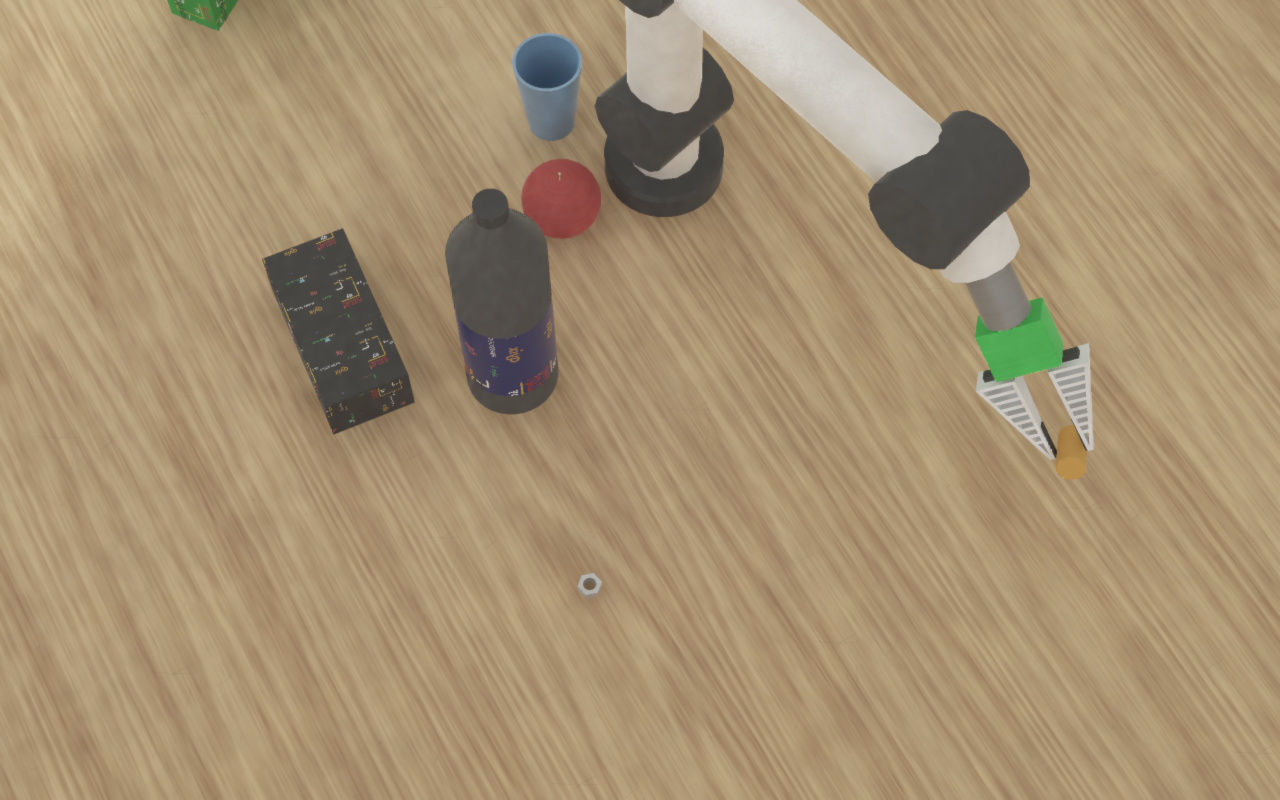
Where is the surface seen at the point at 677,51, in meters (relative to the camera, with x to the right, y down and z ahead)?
(0.033, -0.310, 1.910)

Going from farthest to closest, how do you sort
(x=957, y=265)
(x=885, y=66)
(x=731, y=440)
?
1. (x=885, y=66)
2. (x=731, y=440)
3. (x=957, y=265)

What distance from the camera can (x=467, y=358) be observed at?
6.439ft

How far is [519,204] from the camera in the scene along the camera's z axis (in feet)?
6.98

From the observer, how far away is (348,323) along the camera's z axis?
78.86 inches

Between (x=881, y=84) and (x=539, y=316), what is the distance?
0.36 metres

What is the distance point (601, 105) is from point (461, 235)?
0.28m

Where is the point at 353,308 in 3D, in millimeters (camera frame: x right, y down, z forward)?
(-269, -86, 2010)

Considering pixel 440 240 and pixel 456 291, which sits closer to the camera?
pixel 456 291

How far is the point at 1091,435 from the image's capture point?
1880 mm

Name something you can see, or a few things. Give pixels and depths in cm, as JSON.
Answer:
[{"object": "bottle", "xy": [503, 305], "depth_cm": 183.4}, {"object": "cup", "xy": [548, 83], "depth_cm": 215.2}]

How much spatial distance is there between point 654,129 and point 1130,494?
55.6cm

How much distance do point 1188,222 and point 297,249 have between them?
34.27 inches

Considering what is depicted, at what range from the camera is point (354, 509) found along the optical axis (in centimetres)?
198.6

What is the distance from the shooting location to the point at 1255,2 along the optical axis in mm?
2230

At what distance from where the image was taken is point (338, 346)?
199.3 cm

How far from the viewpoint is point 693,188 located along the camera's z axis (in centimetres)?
209.5

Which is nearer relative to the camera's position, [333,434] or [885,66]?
[333,434]
